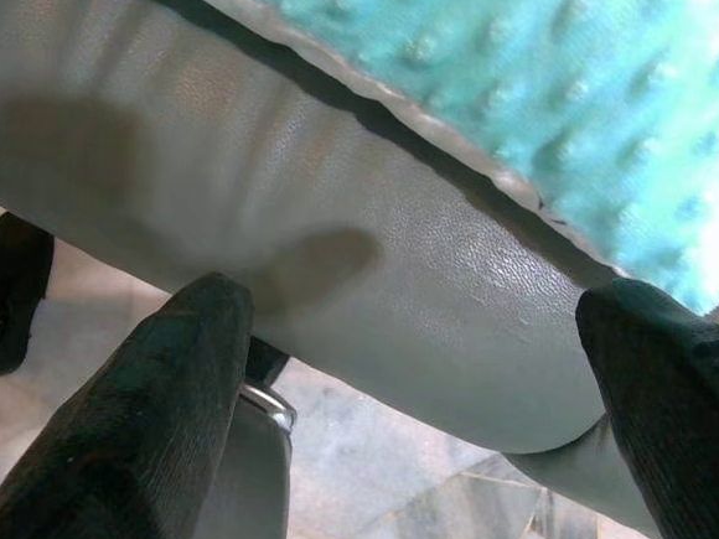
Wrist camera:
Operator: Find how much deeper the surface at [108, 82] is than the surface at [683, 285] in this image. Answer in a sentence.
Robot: The difference in camera distance, the surface at [108, 82] minus the surface at [683, 285], is 3.5 centimeters.
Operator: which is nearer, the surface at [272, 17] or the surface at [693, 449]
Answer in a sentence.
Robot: The nearer to the camera, of the surface at [272, 17] and the surface at [693, 449], is the surface at [693, 449].
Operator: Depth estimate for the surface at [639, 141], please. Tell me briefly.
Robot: The scene depth at the surface at [639, 141] is 13.7 centimeters.
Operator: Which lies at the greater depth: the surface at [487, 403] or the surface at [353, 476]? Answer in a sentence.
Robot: Between the surface at [353, 476] and the surface at [487, 403], the one that lies farther from the camera is the surface at [353, 476].
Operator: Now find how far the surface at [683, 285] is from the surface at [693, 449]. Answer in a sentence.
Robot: A string stretched from the surface at [693, 449] to the surface at [683, 285] would measure 11.8 centimeters.
